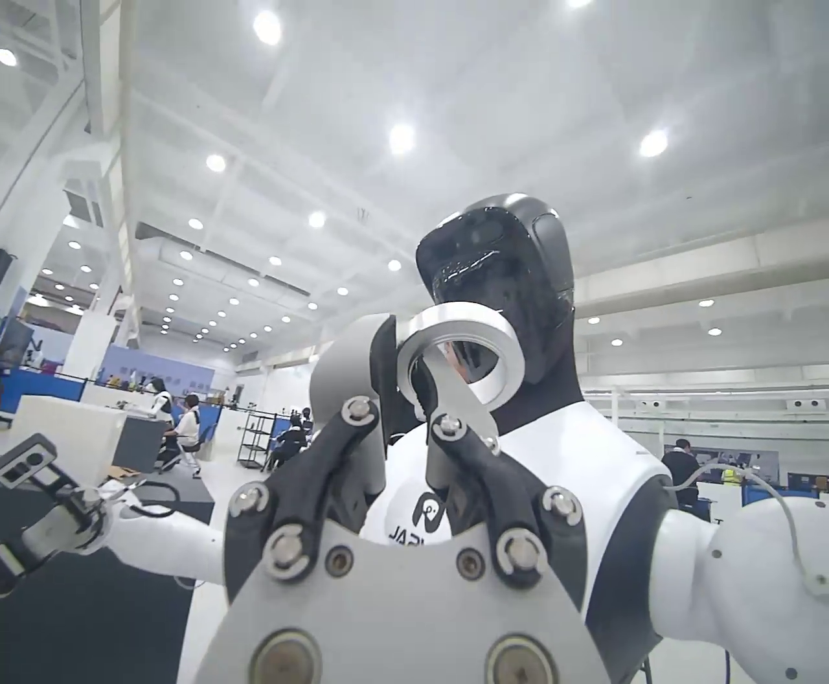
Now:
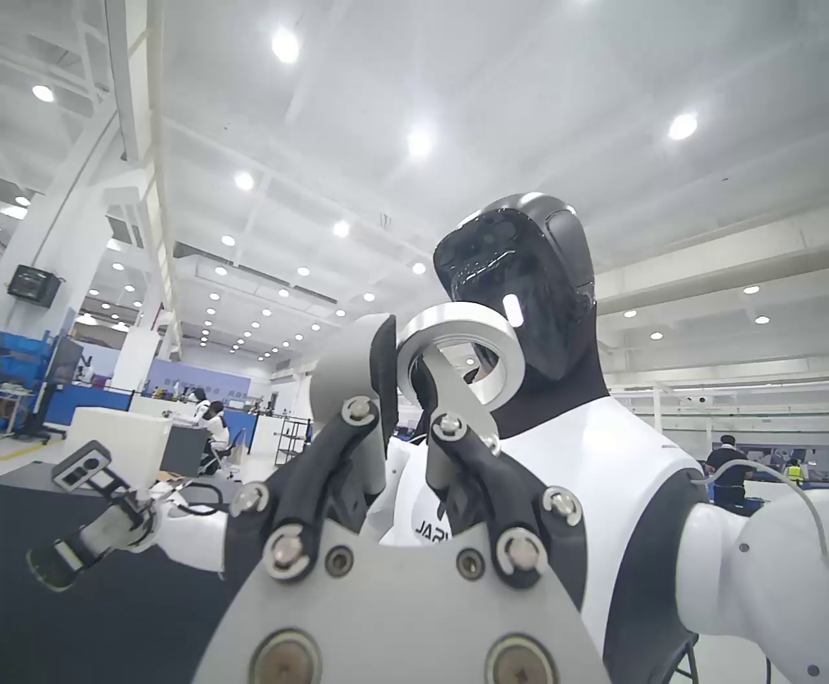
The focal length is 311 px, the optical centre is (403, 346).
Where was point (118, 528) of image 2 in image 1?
[64, 531]
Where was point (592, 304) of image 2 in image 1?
[571, 309]
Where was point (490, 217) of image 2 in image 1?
[474, 217]
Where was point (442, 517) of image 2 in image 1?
[418, 521]
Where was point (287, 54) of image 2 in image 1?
[269, 36]
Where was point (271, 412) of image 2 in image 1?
[235, 405]
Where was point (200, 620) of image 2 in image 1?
[155, 623]
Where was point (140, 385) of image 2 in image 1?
[94, 373]
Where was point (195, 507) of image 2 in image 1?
[149, 508]
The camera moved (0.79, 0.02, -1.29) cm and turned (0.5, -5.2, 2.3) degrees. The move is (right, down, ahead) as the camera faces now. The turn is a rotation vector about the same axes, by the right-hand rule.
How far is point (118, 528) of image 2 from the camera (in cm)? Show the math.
Same point in image 1: (64, 531)
Lens distortion: too large to triangulate
Depth by eye ≈ 37.4 cm
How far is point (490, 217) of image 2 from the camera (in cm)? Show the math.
Same point in image 1: (474, 217)
Lens distortion: small
Corrected for the turn = (474, 217) rotated by (-0.5, 5.2, -2.3) degrees = (499, 214)
Parallax in x = 499 - 490 = 9 px, too small to triangulate
Depth by eye ≈ 32.4 cm
